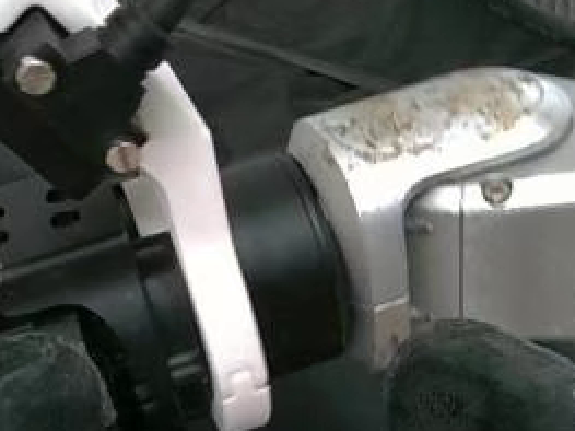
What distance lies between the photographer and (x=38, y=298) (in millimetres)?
170

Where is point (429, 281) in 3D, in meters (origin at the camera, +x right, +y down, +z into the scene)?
(0.029, 0.014, 0.188)

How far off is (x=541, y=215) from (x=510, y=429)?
0.110m

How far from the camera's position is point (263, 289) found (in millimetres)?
181

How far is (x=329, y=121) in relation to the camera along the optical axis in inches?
7.54

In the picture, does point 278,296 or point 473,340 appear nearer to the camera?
point 473,340

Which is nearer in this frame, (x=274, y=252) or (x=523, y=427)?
(x=523, y=427)

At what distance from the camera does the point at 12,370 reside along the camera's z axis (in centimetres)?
7.8

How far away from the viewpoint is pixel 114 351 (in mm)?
173

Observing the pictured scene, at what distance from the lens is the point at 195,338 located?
0.177 metres

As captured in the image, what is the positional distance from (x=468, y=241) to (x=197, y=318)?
0.183ft

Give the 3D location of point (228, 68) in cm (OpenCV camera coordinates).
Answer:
(-3.2, -7.6, 48.0)

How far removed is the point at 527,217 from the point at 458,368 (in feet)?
0.326

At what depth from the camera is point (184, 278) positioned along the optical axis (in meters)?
0.175

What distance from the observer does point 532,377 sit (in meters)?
0.079

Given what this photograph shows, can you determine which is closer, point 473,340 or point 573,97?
point 473,340

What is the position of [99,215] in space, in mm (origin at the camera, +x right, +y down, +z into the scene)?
(-38, 0, 179)

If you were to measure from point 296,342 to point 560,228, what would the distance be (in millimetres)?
56

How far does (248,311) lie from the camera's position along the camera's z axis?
0.177 metres

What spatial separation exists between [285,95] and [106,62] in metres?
0.310

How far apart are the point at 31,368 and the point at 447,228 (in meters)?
0.117
